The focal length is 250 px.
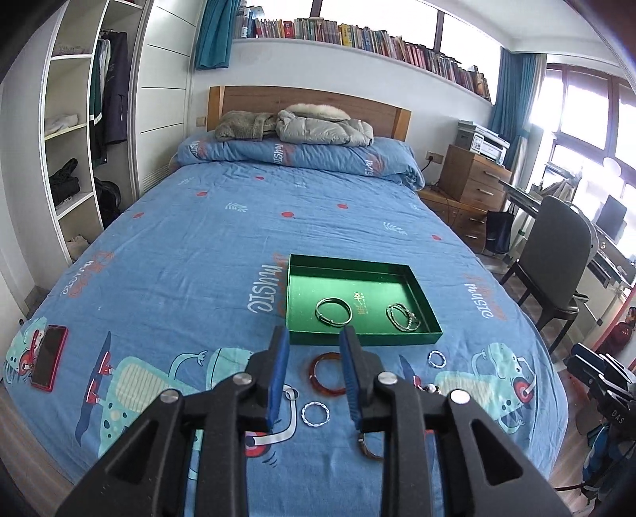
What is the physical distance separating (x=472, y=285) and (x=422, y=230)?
0.34m

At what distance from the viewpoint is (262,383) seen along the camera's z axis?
78 millimetres

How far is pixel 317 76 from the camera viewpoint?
4.693 ft

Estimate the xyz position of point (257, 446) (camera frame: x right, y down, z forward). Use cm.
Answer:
(-7.8, 24.2, 26.1)

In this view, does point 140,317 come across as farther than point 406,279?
No

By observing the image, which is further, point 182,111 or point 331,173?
point 182,111

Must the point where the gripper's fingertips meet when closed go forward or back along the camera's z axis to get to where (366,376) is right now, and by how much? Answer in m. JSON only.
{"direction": "back", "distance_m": 0.049}

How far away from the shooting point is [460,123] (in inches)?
61.87

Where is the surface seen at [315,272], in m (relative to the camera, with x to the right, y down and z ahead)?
(0.002, 0.011, 0.559)

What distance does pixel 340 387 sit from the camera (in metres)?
0.35

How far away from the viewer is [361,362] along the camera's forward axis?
3.55 inches

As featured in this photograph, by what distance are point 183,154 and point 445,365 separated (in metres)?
1.57

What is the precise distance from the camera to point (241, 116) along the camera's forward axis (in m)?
1.25

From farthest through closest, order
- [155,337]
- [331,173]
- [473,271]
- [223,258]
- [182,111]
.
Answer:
[182,111], [331,173], [473,271], [223,258], [155,337]

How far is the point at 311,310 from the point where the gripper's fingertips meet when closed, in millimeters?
338

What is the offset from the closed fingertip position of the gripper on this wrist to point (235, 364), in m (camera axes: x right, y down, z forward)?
(-0.126, 0.118, 0.223)

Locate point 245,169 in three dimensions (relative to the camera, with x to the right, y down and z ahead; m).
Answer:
(-0.375, -0.530, 1.205)

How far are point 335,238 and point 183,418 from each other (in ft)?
2.21

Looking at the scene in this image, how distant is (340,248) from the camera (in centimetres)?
67.1

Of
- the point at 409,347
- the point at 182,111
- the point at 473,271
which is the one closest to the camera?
the point at 409,347

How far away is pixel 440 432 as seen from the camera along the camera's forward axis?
0.06m

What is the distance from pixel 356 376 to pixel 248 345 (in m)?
0.34

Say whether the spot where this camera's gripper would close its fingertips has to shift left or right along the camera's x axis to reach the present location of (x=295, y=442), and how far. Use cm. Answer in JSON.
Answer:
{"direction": "left", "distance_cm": 2.6}

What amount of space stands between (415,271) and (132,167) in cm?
159.0

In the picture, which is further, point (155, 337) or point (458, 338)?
point (458, 338)

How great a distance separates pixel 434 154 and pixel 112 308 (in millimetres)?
2314

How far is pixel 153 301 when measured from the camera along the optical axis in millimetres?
418
